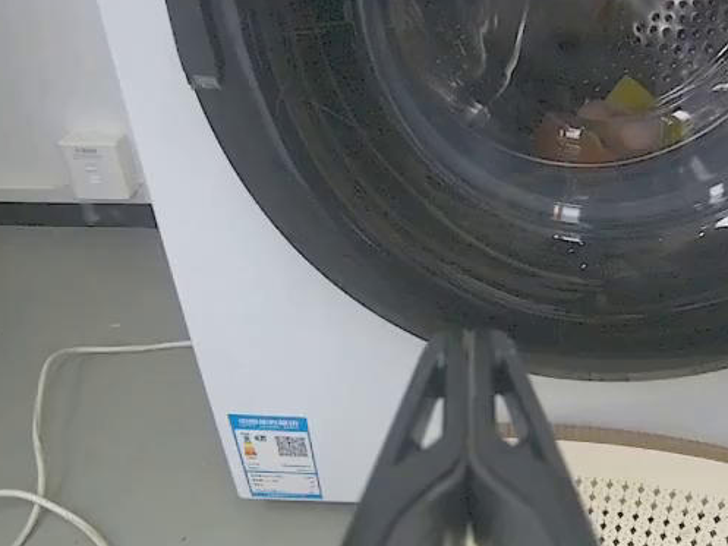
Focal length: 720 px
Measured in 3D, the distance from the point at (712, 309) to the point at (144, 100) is 38.7cm.
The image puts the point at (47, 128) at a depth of 118.6cm.
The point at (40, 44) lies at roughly 110.9cm from the camera.
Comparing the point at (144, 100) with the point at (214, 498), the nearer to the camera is the point at (144, 100).
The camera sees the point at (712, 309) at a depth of 43.9cm.
